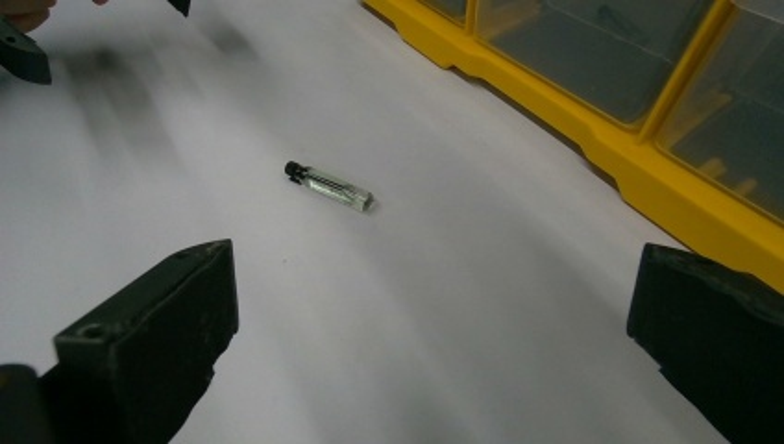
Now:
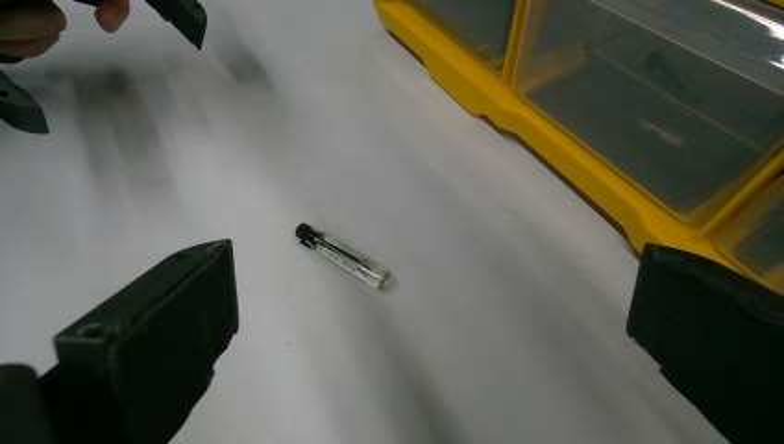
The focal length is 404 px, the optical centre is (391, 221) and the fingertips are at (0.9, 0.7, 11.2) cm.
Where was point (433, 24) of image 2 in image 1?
out of view
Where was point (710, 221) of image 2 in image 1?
[646, 123]
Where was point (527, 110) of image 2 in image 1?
[490, 53]
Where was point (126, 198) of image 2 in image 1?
[126, 155]
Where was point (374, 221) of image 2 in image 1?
[356, 157]
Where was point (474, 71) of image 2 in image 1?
[440, 25]
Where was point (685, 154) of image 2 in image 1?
[629, 78]
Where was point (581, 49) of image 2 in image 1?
[535, 2]
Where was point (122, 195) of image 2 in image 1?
[122, 152]
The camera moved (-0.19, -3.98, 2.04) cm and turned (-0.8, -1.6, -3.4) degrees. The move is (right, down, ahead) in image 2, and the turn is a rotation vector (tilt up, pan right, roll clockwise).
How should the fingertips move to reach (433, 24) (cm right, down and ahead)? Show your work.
Match in image 1: out of view, so can't triangulate
Depth ≈ 26.6 cm
Right of the camera = (x - centre x) × depth / focal length = (433 - 391) × 26.6 / 404 = 2.8 cm
Down from the camera = (y - centre y) × depth / focal length = (24 - 221) × 26.6 / 404 = -13.0 cm
Offset = (right, down, depth) - fingertips = (2.8, -13.0, 26.6) - (0.9, 0.7, 11.2) = (1.9, -13.7, 15.4) cm
Would the fingertips close on that exact spot? no
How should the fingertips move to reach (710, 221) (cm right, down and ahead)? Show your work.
Match in image 1: (646, 123)
Lens distortion: small
Without the rotation = (646, 123) rotated by (0.8, 1.6, 3.4) degrees = (669, 131)
Shift in y = 131 - 221 = -90 px
Pixels from centre = 131 - 221 = -90 px
Depth = (focal length × move down - pixels from centre × move ahead) / shift = (404 × (-3.98) - (-90) × 2.04) / (-90) = (-1607.92 - (-183.6)) / (-90) = -1424.32 / (-90) = 15.8 cm
Right of the camera = (x - centre x) × depth / focal length = (710 - 391) × 15.8 / 404 = 12.5 cm
Down from the camera = (y - centre y) × depth / focal length = (221 - 221) × 15.8 / 404 = 0.0 cm
Offset = (right, down, depth) - fingertips = (12.5, 0.0, 15.8) - (0.9, 0.7, 11.2) = (11.6, -0.7, 4.6) cm
Would the fingertips close on that exact spot? no
